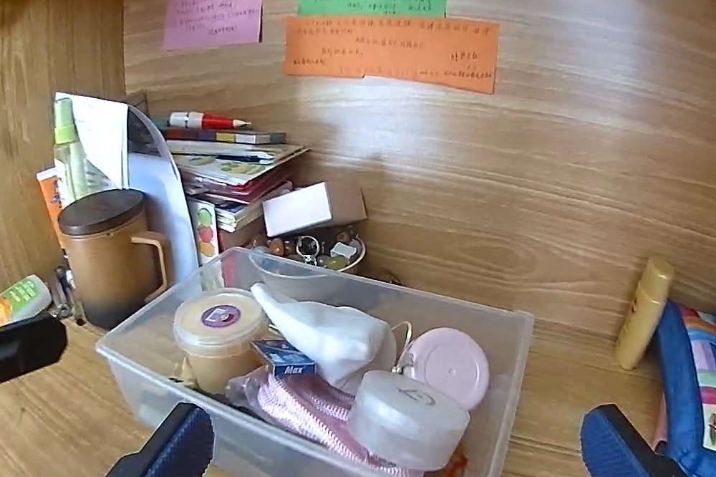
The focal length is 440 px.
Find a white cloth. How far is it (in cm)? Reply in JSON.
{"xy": [330, 337], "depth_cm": 25.3}
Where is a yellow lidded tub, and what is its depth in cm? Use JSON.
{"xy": [219, 337], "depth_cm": 27.3}
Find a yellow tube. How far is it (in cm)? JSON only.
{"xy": [646, 311], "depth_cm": 33.1}
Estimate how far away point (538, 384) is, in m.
0.350
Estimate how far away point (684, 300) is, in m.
0.362
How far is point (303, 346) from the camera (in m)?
0.261
